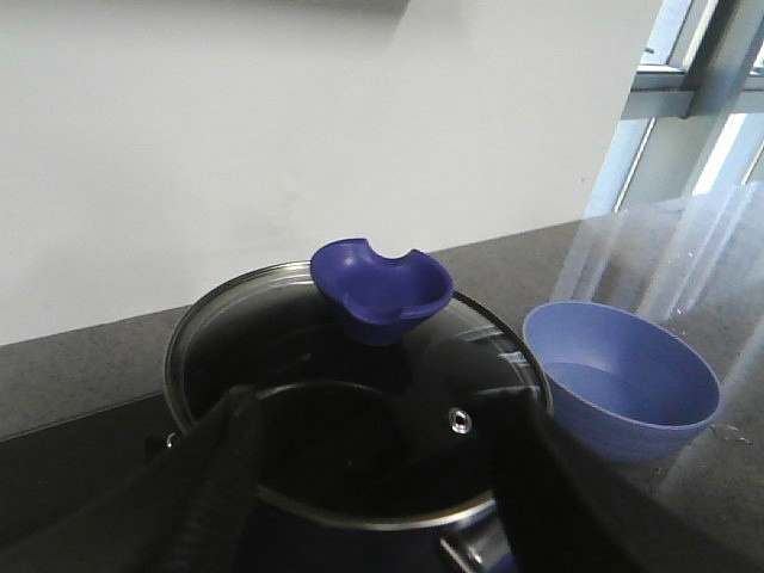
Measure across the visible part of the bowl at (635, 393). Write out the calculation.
Real size: about 14.4 cm
Edge pixels: (532, 311), (692, 438)
Size in the image = sqrt((692 - 532)^2 + (438 - 311)^2) = 204 px
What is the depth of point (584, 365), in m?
0.51
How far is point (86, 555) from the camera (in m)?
0.06
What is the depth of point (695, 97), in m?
1.58
